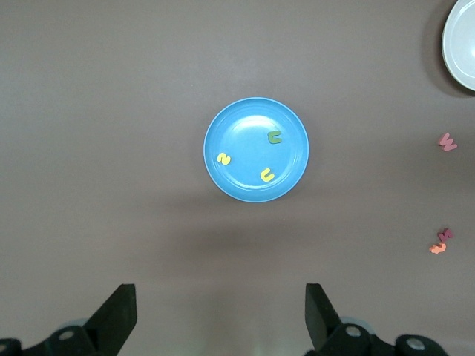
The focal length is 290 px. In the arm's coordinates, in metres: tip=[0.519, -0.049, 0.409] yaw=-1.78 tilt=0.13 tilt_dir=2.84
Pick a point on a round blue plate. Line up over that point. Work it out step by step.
Round blue plate: at (256, 140)
Where the gripper would land: (236, 168)
Gap right in the image ≈ 0.038 m
Gap up in the image ≈ 0.053 m
Image right, in the arm's axes = (cos(yaw), sin(yaw)) = (cos(-1.78), sin(-1.78)) = (-0.208, -0.978)
Image up, in the arm's axes = (-sin(yaw), cos(yaw)) = (0.978, -0.208)
Move = gap right × image right + gap up × image up = 0.038 × (-0.208, -0.978) + 0.053 × (0.978, -0.208) = (0.044, -0.048) m
Goal = tip + move = (0.519, -0.049) + (0.044, -0.048) = (0.563, -0.097) m
Distance to move = √(0.044² + (-0.048)²) = 0.065 m
Lined up to begin with (within 0.02 m)? 0.065 ≥ 0.02, so no
